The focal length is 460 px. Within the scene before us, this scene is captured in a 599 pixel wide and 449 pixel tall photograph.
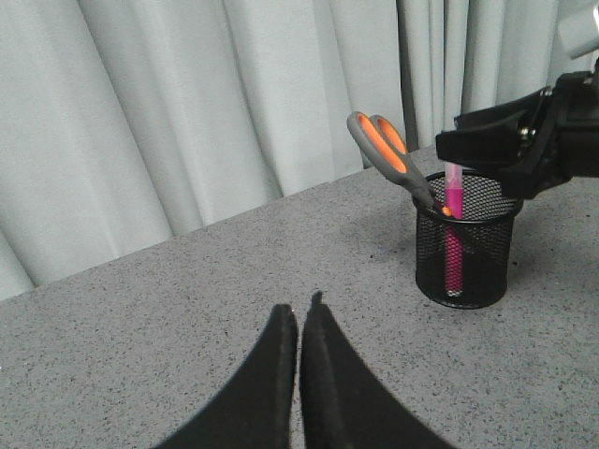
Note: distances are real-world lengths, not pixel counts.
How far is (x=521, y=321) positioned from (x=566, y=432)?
0.10 m

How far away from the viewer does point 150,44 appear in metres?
0.47

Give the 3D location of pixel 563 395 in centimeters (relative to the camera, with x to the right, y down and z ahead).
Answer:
(18.8, 13.5, 33.1)

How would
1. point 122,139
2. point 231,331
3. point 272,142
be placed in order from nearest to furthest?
point 231,331
point 122,139
point 272,142

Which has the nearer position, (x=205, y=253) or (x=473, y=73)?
(x=205, y=253)

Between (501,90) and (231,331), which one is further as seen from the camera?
(501,90)

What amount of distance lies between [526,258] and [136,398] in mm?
377

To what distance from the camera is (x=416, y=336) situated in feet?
1.28

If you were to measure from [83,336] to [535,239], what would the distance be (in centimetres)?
45.8

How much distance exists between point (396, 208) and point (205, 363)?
0.29 m

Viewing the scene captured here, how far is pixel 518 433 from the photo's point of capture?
0.31 m

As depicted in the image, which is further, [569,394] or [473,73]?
[473,73]

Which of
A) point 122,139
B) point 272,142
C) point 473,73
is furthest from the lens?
point 473,73

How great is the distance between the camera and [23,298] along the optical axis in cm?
49.6

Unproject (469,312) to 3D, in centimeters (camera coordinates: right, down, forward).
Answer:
(14.8, 9.3, 40.5)

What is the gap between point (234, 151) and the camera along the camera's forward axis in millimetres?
560

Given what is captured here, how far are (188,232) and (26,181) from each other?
0.590ft

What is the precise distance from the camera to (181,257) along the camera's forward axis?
52.8 centimetres

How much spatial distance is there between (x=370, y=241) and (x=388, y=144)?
15.4cm

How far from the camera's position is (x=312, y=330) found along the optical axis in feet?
0.32

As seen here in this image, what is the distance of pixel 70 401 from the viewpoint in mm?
376

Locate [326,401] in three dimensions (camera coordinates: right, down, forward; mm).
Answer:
(4, 30, 72)

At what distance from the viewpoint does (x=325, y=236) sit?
533 millimetres
